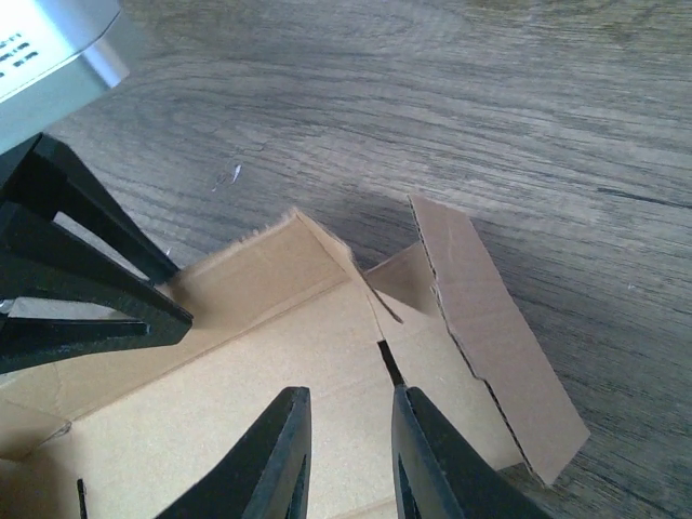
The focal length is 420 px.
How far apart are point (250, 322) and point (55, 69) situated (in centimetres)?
13.3

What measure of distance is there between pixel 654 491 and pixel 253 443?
14.1 cm

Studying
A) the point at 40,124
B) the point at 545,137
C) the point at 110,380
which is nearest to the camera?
the point at 40,124

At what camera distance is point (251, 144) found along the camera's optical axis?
10.12 inches

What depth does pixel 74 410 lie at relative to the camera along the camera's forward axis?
0.722ft

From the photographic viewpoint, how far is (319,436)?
0.177 metres

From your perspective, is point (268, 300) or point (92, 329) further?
point (268, 300)

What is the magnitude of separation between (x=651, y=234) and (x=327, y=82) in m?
0.183

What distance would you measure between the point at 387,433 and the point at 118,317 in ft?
0.385

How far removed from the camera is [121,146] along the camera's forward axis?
1.014 ft

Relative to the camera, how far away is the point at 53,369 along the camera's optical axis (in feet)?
0.634

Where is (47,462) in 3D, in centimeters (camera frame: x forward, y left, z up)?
(22.7, 16.1, -11.0)

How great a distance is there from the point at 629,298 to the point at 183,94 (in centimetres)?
29.6

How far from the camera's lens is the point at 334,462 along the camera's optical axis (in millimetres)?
172

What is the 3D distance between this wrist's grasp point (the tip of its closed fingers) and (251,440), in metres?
0.034

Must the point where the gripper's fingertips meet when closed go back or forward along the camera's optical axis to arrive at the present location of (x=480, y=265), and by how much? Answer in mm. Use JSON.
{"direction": "forward", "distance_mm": 72}

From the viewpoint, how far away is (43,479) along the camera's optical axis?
0.224m

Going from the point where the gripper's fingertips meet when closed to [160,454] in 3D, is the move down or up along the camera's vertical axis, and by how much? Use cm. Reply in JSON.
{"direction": "down", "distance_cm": 6.0}

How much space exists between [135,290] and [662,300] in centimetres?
18.9

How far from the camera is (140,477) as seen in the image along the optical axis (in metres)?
0.203

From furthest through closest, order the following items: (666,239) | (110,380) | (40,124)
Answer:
1. (110,380)
2. (666,239)
3. (40,124)

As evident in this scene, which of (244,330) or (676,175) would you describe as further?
(244,330)

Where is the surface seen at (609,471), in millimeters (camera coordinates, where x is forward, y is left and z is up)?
(141, -89, -72)

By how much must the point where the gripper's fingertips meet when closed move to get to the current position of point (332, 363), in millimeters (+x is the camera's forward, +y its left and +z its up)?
(90, 7, -11)

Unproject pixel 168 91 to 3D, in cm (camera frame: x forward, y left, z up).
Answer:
(30.9, 13.0, 12.4)

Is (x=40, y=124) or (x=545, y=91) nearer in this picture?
(x=40, y=124)

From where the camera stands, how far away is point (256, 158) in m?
0.252
